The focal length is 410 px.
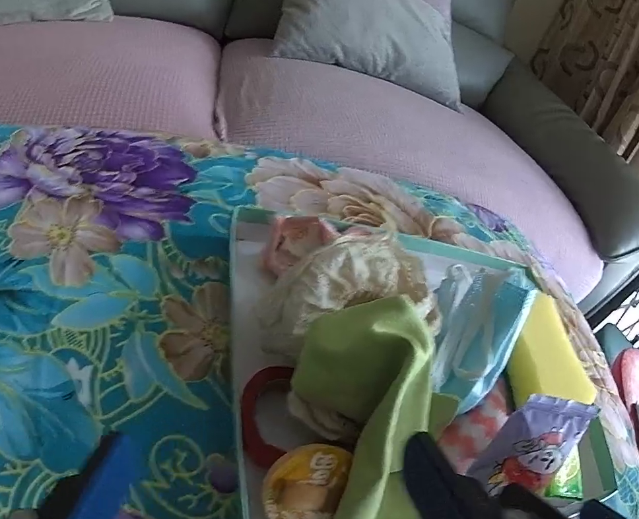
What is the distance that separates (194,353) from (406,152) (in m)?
0.420

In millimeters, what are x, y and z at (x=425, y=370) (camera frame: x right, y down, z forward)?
(48, 48, 170)

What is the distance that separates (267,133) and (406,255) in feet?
1.012

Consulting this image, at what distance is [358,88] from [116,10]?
52.6 cm

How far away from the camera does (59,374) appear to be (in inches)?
6.71

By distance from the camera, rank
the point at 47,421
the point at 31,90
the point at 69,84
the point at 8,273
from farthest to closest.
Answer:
the point at 69,84 → the point at 31,90 → the point at 8,273 → the point at 47,421

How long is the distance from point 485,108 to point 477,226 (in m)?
0.751

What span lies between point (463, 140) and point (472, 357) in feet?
1.827

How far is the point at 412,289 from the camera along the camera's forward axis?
0.204 meters

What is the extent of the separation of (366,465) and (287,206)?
227mm

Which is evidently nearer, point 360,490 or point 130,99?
point 360,490

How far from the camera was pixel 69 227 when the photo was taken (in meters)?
0.239

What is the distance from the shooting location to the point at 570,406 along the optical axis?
0.165 m

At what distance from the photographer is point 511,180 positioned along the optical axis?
63.8cm

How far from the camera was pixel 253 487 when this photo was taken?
16.8cm

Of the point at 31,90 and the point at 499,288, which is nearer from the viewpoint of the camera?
the point at 499,288

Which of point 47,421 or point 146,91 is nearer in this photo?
point 47,421

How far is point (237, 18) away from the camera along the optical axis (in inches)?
31.27

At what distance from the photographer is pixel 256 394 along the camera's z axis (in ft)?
0.625

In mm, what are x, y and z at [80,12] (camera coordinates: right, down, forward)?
(-405, -481, 550)

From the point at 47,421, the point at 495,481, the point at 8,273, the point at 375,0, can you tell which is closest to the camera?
the point at 47,421

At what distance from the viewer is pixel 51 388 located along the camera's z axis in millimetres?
164

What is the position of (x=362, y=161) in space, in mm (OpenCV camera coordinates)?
(54, -120, 484)
